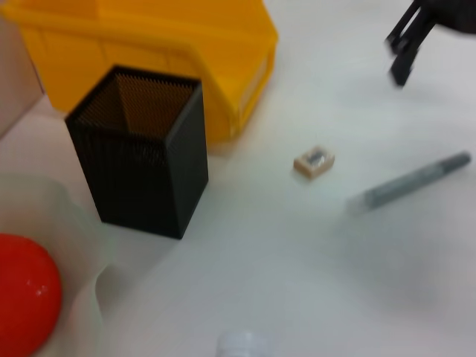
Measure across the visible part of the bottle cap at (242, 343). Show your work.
True size ≈ 3.6 cm
Edges: (218, 343), (270, 343)
Size in the image = 270 − 218 = 52 px
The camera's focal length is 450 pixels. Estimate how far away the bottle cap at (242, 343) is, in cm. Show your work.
Depth = focal length × true size / size in the image = 450 × 3.6 / 52 = 31.2 cm
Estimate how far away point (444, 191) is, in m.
0.433
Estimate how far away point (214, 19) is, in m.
0.477
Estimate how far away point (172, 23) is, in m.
0.497
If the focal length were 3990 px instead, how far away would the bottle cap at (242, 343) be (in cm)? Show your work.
Depth = focal length × true size / size in the image = 3990 × 3.6 / 52 = 276.2 cm
